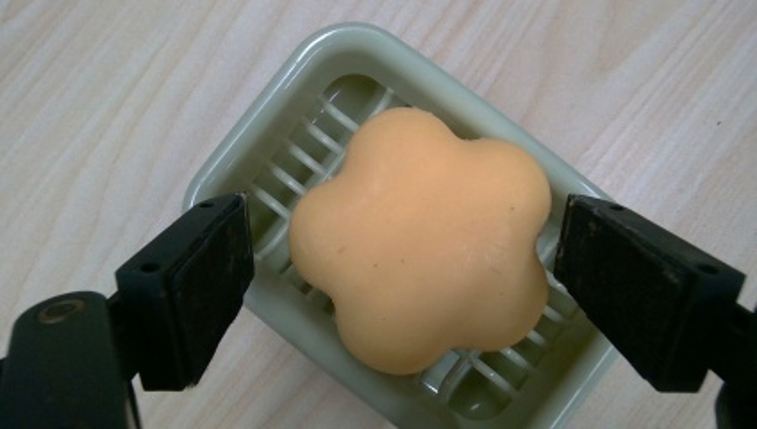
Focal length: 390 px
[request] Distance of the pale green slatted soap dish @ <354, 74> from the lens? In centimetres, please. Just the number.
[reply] 12.3
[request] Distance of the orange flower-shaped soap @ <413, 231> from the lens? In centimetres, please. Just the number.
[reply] 8.1
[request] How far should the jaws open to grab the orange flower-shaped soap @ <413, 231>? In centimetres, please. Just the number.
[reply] 5.3
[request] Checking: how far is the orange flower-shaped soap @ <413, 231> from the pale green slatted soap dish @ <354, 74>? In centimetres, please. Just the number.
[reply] 6.6
